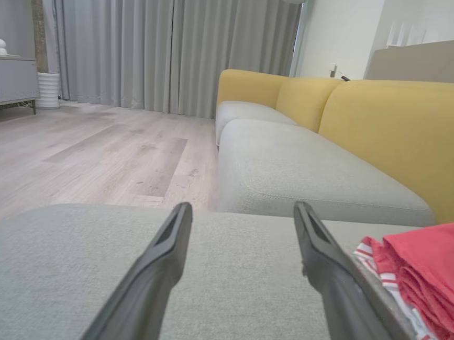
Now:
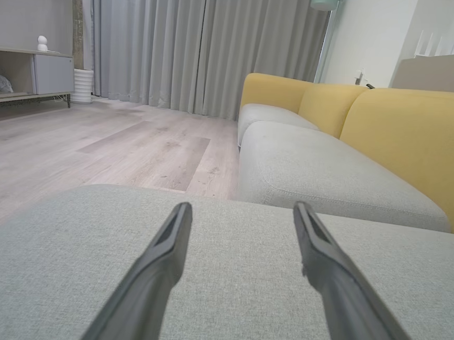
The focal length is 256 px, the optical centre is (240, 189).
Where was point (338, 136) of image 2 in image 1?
[317, 131]
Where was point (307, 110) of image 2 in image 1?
[284, 105]
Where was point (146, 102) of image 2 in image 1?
[119, 104]
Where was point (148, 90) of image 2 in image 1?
[120, 91]
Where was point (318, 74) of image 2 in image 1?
[293, 68]
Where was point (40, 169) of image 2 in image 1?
[3, 184]
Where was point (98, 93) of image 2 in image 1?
[66, 97]
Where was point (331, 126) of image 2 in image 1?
[309, 121]
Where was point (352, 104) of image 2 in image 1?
[328, 98]
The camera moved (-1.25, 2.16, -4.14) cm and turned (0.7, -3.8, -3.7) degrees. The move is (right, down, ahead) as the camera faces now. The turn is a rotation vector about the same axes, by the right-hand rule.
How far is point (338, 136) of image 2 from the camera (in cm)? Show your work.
In image 1: (317, 131)
Lens distortion: small
Corrected for the turn = (317, 131) rotated by (-0.7, 3.8, 3.7) degrees = (339, 139)
Disparity in y = 139 − 136 = 3 px, too small to triangulate
Depth by eye ≈ 168.3 cm
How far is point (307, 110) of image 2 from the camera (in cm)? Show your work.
In image 1: (284, 105)
Lens distortion: small
Corrected for the turn = (284, 105) rotated by (-0.7, 3.8, 3.7) degrees = (307, 111)
Disparity in y = 111 − 110 = 1 px, too small to triangulate
Depth by eye ≈ 241.2 cm
